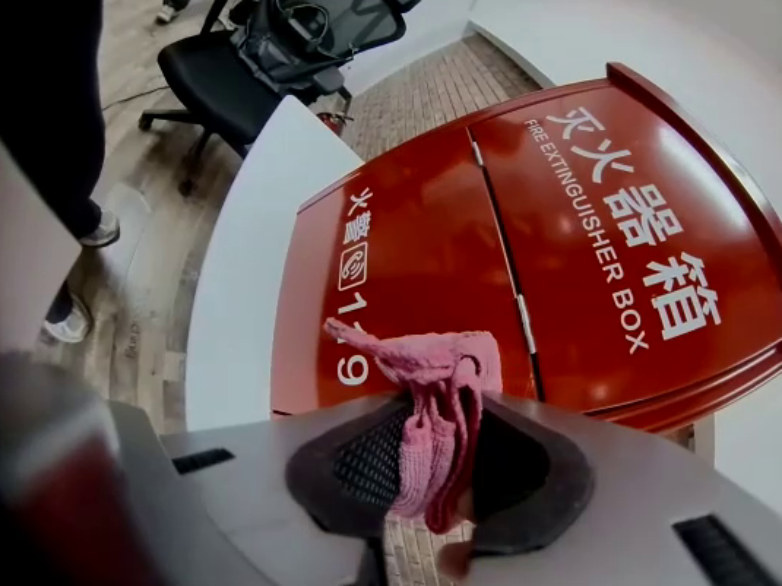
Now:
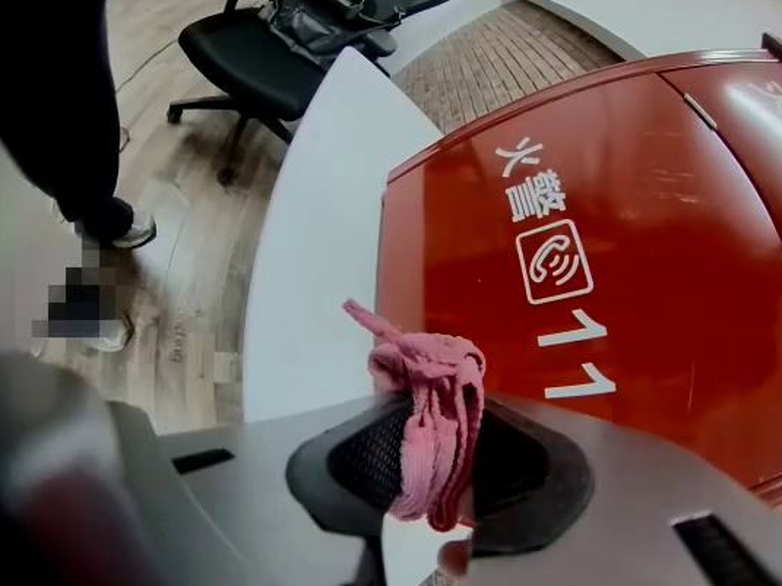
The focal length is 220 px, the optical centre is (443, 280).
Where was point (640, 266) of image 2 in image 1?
[390, 266]
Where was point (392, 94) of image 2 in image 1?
[322, 135]
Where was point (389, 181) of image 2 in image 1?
[299, 212]
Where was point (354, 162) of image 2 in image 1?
[276, 197]
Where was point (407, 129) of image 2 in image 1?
[330, 165]
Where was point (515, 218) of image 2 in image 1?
[345, 241]
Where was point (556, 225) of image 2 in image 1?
[360, 245]
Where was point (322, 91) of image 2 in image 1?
[259, 141]
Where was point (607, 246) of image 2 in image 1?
[378, 255]
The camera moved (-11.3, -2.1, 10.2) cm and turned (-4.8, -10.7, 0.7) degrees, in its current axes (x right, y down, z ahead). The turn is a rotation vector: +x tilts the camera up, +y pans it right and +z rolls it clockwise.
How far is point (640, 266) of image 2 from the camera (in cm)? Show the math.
In image 1: (390, 266)
Lens distortion: too large to triangulate
Depth ~ 9.2 cm
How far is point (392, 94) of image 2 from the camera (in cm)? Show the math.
In image 1: (322, 135)
Lens distortion: too large to triangulate
Depth ~ 34.6 cm
